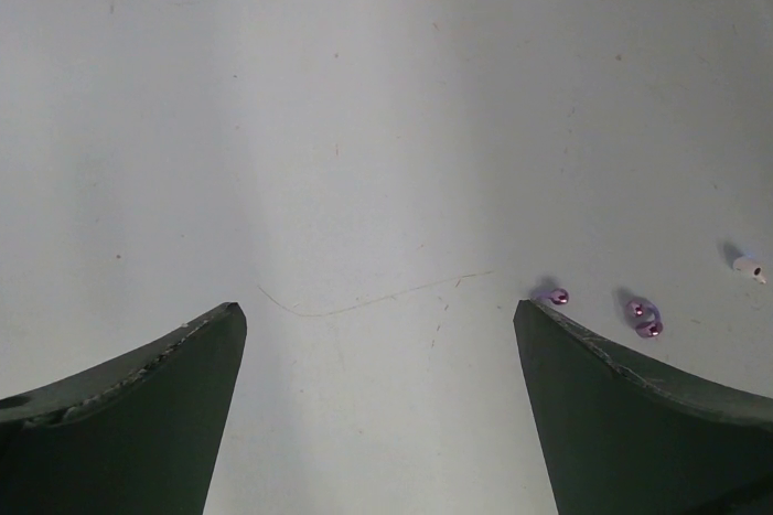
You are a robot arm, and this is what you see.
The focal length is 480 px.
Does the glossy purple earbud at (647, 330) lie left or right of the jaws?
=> right
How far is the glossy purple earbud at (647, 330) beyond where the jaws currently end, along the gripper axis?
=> 9.9 cm
